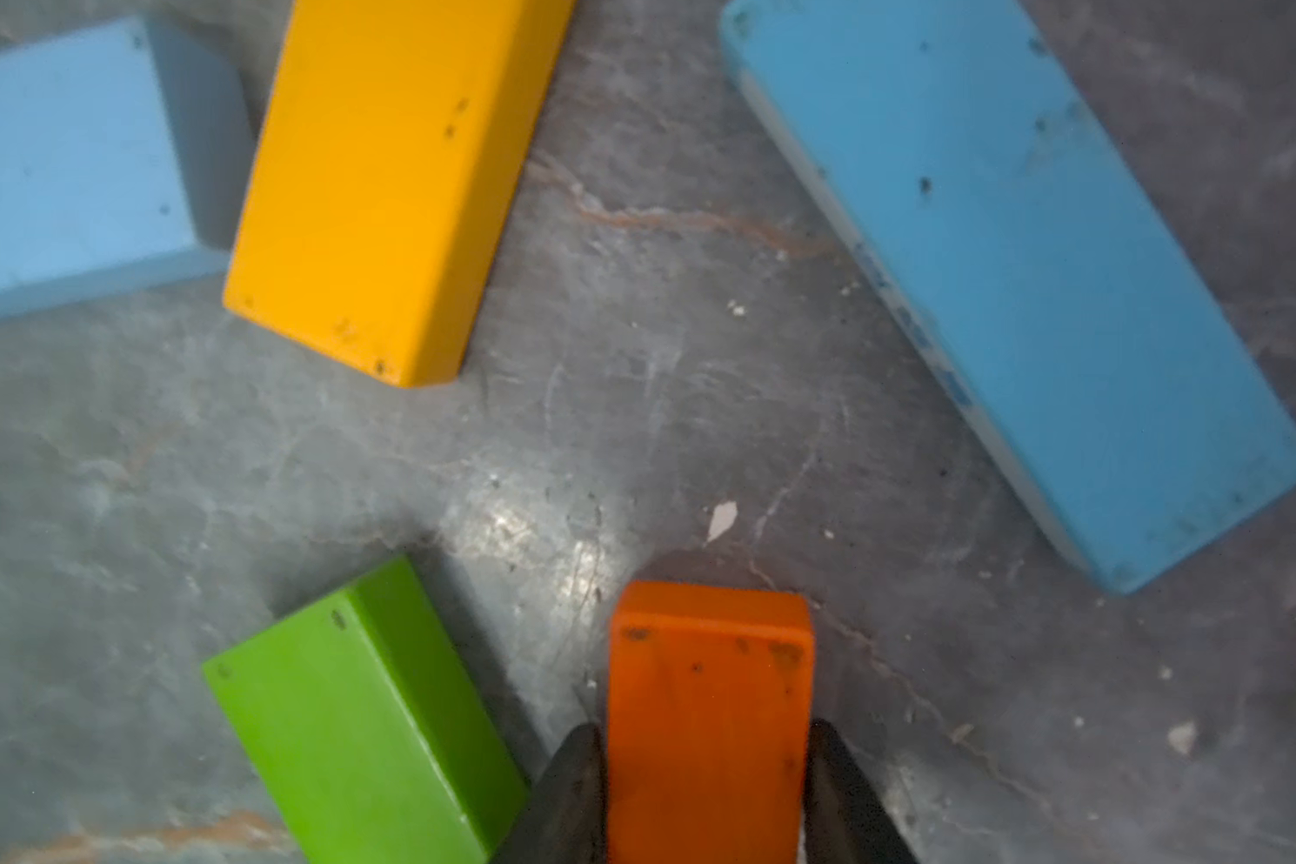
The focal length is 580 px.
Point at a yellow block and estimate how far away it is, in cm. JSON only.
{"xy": [432, 16], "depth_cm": 7.5}
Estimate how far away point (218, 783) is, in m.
0.111
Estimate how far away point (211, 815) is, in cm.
11.2
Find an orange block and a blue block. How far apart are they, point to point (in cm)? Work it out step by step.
Orange block: at (711, 651), depth ≈ 8.0 cm
Blue block: at (942, 139), depth ≈ 7.1 cm
Difference across the image ≈ 6.7 cm
Depth difference = 8.0 − 7.1 = 0.9 cm
Straight-line distance = √(difference across the image² + depth difference²) = √(6.7² + 0.9²) = 6.8 cm
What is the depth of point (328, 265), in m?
0.080
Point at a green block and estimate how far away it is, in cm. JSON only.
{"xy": [345, 694], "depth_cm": 8.8}
